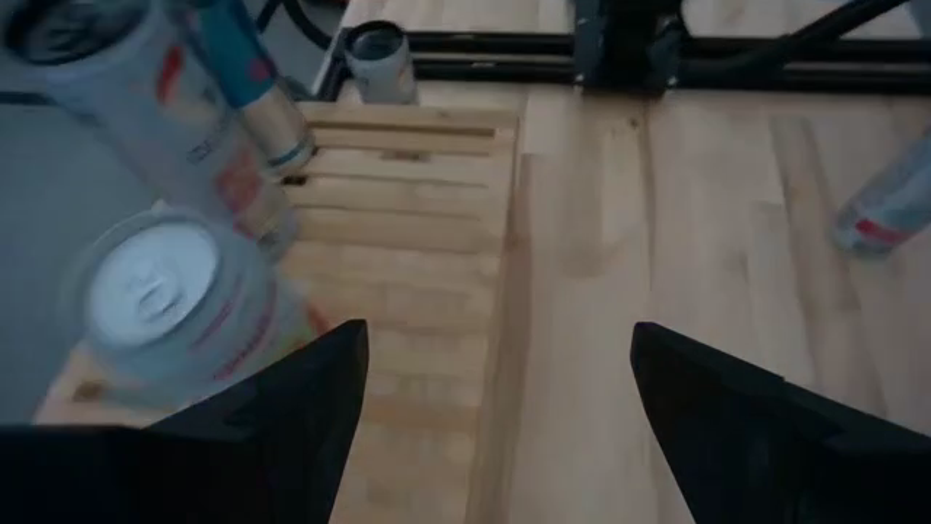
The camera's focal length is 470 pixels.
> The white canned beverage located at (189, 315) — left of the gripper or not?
yes
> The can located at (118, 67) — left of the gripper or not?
yes
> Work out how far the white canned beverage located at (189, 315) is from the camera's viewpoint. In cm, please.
approximately 17.3 cm
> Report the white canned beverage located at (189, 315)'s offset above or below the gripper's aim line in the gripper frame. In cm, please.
2.1 cm down
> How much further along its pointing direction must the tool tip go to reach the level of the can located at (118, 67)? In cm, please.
approximately 9.2 cm
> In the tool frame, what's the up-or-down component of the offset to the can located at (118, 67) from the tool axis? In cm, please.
6.6 cm up
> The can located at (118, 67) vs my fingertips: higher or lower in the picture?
higher
